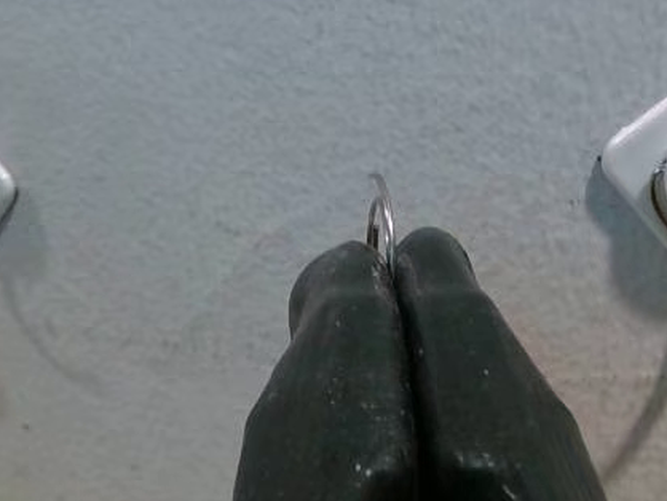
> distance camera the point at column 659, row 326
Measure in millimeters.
141 millimetres
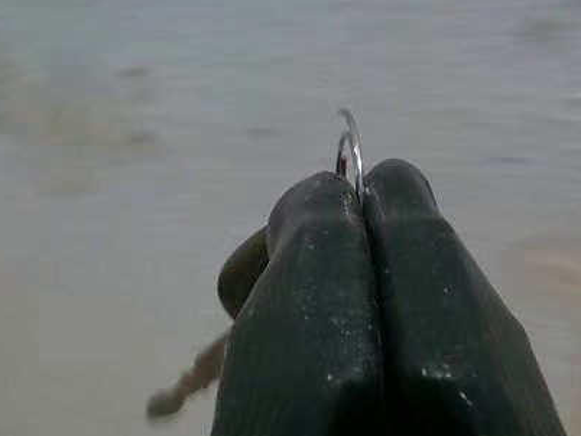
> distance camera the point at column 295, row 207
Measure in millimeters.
79 millimetres
